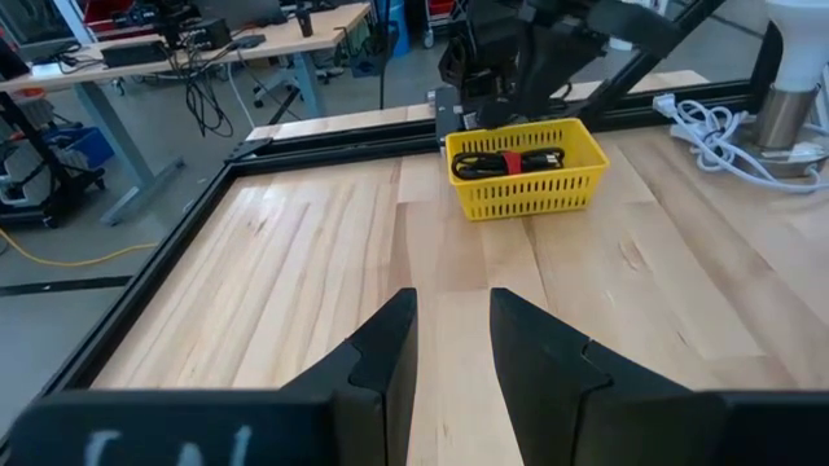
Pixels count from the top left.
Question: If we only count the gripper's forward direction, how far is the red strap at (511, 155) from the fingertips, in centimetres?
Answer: about 33.8 cm

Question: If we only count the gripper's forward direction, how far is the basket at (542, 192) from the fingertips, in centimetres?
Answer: about 31.1 cm

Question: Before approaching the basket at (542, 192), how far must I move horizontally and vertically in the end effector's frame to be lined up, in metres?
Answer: right 0.112 m and down 0.045 m

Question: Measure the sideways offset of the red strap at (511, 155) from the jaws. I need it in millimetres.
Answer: right 84 mm

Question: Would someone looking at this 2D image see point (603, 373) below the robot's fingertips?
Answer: yes

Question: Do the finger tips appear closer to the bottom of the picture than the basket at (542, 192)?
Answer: yes

